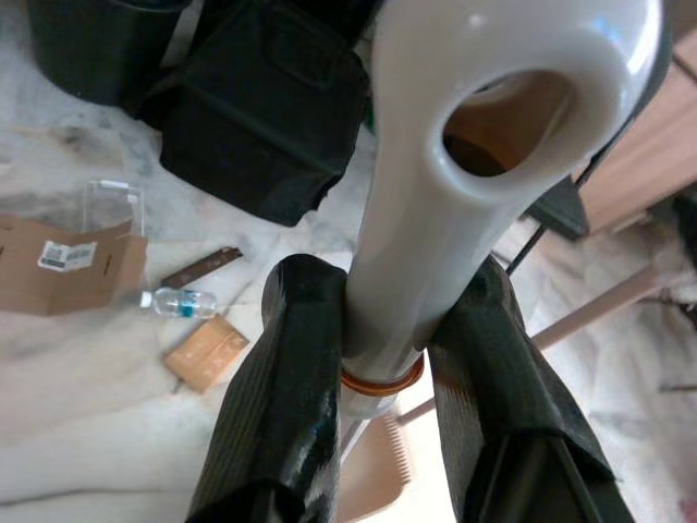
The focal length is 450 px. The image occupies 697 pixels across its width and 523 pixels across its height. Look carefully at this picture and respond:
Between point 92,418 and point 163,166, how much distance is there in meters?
0.510

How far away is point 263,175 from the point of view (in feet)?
2.994

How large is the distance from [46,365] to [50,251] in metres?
0.200

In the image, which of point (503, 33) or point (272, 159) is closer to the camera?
point (503, 33)

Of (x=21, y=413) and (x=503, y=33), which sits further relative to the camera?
(x=21, y=413)

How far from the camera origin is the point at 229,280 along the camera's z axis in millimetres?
909

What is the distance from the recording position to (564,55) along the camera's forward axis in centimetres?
8.0

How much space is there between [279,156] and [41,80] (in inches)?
19.92

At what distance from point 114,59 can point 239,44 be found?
0.787 feet

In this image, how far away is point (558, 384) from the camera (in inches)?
3.07

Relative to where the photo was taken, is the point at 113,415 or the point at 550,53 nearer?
the point at 550,53

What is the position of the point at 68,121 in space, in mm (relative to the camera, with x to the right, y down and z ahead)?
(-568, -274, 882)

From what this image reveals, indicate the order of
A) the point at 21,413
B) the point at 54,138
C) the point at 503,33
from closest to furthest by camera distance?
the point at 503,33 < the point at 21,413 < the point at 54,138

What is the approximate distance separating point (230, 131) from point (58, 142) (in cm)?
33.9

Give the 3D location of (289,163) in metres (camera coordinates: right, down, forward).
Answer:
(-0.126, -0.188, 0.880)

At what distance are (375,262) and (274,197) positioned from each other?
2.994 feet

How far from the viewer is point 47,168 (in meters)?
0.823

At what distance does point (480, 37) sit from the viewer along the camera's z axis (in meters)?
0.078

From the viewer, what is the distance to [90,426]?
669mm

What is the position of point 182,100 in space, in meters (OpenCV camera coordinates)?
(-0.311, -0.289, 0.809)

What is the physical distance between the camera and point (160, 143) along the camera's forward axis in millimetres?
950

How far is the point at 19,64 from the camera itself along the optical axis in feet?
2.889

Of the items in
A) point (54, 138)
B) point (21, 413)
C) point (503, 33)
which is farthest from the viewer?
point (54, 138)
